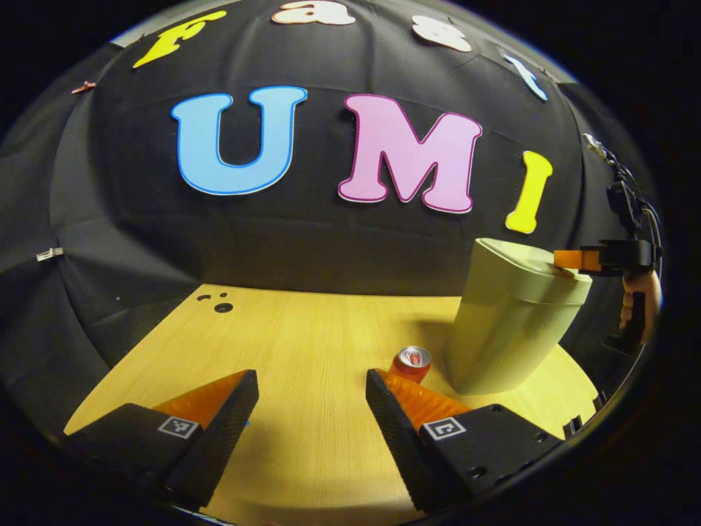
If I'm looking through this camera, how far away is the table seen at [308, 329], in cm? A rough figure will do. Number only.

53

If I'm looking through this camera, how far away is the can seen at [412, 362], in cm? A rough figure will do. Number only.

32

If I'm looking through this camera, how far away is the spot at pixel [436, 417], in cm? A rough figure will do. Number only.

8

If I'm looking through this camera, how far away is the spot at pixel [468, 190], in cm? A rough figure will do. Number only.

54

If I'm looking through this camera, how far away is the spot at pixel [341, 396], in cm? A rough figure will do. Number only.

35

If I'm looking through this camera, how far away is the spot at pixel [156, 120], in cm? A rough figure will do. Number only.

33

